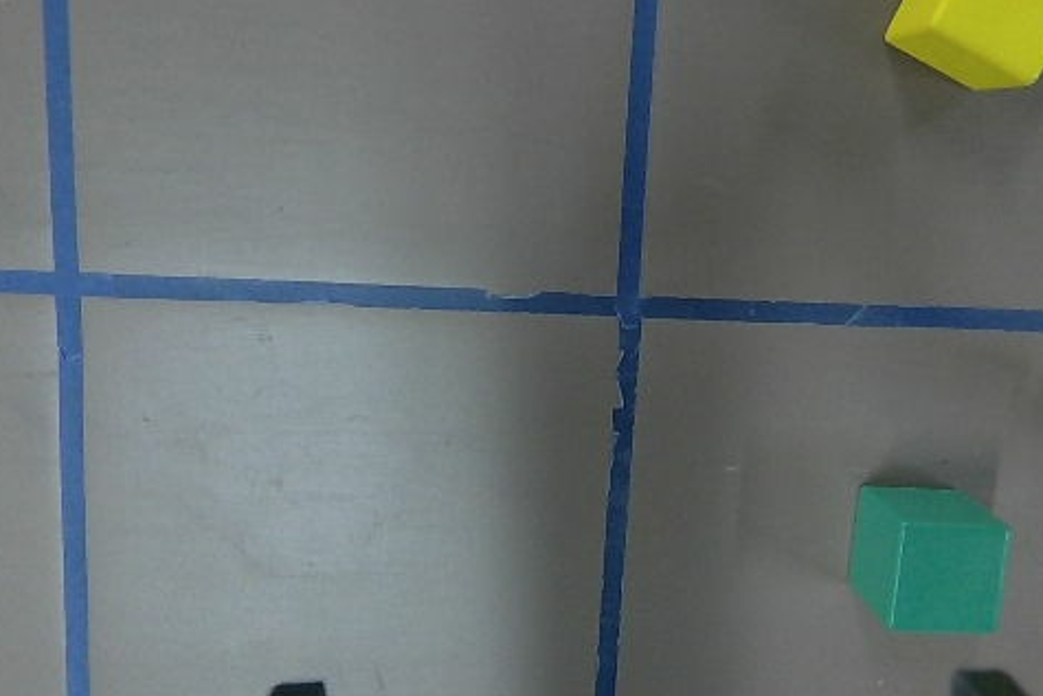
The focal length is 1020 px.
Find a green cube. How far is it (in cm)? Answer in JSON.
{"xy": [929, 549], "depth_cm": 43.0}
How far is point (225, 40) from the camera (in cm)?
41.8
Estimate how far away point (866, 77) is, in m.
0.441
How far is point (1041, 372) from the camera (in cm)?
47.2
